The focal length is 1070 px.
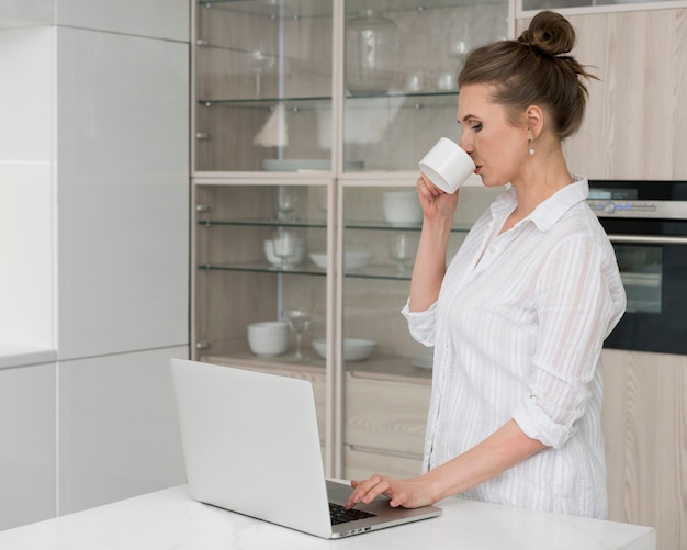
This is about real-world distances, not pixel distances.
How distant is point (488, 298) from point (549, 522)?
40cm

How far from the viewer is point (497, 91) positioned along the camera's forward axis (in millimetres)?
1877

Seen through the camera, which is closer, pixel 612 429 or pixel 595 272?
pixel 595 272

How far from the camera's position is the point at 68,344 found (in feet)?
10.8

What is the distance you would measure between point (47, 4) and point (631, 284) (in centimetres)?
188

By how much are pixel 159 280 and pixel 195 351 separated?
1.01 feet

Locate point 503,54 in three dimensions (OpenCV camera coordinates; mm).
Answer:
(280, -387, 1882)

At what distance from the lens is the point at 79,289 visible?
3.33m

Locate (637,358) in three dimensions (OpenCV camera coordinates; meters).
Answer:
(0.79, 0.22, 2.88)

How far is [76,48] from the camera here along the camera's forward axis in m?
3.29

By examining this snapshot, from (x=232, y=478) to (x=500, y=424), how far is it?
50cm

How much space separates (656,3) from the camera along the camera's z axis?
2803mm

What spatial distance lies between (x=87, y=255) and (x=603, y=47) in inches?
65.4

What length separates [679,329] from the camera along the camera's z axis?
2.83 m

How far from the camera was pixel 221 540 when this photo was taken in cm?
155

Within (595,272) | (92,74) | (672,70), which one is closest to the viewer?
(595,272)

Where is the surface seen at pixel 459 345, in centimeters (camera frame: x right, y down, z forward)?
(21, 13, 192)

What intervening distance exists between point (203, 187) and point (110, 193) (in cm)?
42

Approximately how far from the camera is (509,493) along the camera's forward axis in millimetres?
1857

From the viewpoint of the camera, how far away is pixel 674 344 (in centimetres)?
283

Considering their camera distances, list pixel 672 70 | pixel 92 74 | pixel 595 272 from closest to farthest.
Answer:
pixel 595 272 < pixel 672 70 < pixel 92 74

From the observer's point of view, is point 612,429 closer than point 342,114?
Yes

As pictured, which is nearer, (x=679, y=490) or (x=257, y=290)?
(x=679, y=490)
